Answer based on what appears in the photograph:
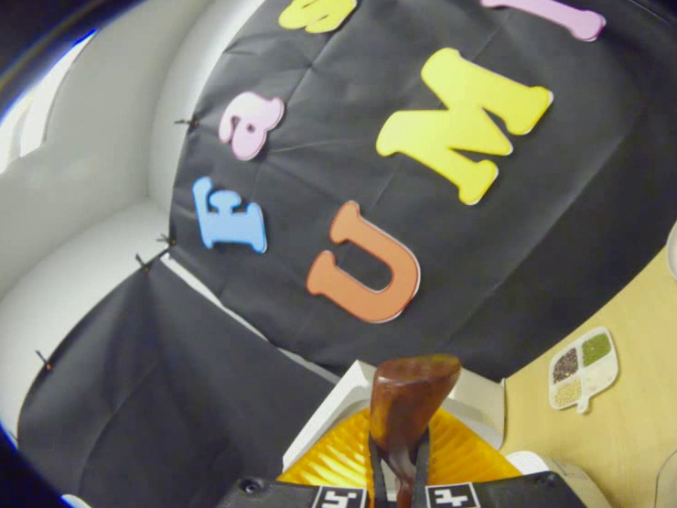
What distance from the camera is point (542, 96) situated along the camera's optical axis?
1.403ft

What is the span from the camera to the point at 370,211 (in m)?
0.733

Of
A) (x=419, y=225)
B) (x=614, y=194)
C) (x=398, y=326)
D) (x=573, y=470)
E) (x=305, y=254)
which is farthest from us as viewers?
(x=305, y=254)

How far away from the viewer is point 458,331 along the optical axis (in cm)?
68.4

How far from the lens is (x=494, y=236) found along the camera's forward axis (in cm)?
58.7

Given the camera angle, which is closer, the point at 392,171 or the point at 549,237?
the point at 549,237

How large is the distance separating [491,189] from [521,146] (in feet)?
0.435

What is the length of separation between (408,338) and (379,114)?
675mm

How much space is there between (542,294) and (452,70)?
0.634 metres

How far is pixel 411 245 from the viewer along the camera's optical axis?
2.299 ft

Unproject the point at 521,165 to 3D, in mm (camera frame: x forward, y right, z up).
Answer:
(512, 369, 229)

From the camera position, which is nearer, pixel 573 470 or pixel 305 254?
pixel 573 470

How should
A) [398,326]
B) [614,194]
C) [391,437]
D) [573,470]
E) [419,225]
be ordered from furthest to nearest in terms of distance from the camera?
[398,326], [419,225], [614,194], [573,470], [391,437]

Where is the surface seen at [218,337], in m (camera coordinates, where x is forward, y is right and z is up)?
(0.847, -0.392, -0.280)

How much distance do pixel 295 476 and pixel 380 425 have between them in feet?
0.122

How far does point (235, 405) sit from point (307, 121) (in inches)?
38.82

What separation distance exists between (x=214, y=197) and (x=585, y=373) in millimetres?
1153

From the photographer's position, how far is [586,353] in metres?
0.374

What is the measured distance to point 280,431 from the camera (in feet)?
2.485

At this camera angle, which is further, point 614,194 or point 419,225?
point 419,225

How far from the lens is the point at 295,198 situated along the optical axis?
0.820 m

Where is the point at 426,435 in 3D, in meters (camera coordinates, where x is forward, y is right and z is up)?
(0.087, 0.030, -0.077)

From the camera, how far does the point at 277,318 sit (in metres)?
0.951
